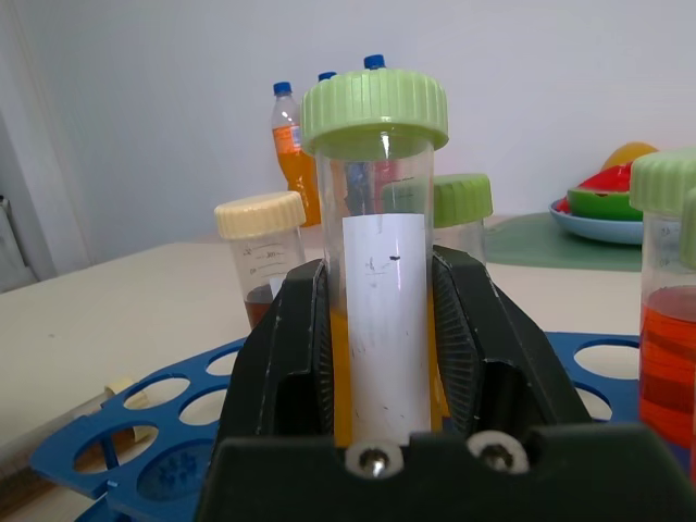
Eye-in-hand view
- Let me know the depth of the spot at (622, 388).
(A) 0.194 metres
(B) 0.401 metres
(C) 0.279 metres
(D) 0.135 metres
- (D) 0.135 metres
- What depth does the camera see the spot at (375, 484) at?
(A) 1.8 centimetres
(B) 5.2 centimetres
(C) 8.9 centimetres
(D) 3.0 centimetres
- (B) 5.2 centimetres
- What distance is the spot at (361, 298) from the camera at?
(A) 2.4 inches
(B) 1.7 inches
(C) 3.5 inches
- (C) 3.5 inches
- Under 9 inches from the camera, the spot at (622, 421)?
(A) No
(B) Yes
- (B) Yes
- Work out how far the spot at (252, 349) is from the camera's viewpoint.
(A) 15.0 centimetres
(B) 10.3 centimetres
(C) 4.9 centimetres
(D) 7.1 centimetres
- (D) 7.1 centimetres
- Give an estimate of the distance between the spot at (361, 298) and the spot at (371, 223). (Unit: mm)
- 16 millimetres
